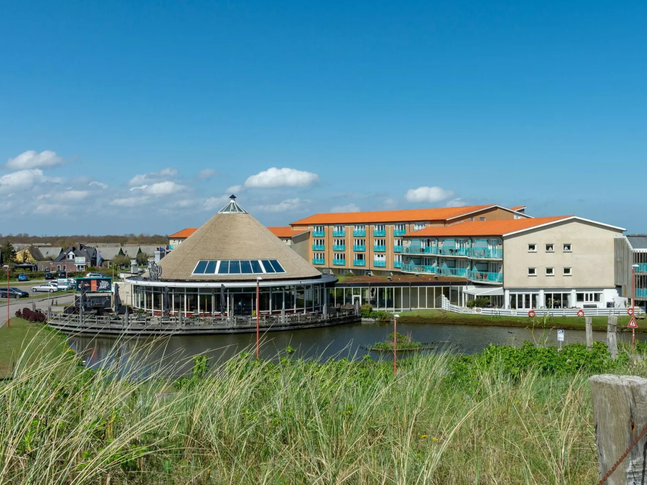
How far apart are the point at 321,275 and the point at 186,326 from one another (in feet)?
31.9

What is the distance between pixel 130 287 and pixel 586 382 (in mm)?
37320

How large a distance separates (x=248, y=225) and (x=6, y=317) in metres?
15.3

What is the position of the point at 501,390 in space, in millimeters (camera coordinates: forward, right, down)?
(6898, 2099, 1750)

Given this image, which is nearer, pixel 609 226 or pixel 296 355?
pixel 296 355

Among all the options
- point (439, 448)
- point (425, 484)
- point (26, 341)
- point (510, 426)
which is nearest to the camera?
point (425, 484)

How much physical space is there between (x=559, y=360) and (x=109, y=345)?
71.7 feet

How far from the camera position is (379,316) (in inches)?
1443

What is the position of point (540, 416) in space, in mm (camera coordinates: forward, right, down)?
(6029, 2233, 1792)

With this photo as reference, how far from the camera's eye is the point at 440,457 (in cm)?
482

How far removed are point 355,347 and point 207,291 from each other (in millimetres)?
11398

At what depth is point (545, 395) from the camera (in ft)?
23.1

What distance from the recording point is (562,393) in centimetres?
744

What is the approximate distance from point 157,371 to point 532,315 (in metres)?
30.5

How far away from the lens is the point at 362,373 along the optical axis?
30.1 feet

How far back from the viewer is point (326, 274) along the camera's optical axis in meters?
39.2

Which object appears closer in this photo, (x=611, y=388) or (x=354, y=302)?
(x=611, y=388)

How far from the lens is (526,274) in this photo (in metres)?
38.7

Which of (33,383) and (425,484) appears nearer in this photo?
(425,484)

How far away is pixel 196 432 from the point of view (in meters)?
5.54

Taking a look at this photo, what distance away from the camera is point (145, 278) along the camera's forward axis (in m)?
36.9

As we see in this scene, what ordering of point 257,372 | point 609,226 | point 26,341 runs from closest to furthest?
point 257,372 → point 26,341 → point 609,226

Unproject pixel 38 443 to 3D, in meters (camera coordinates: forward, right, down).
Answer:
(4.46, -2.15, 1.51)
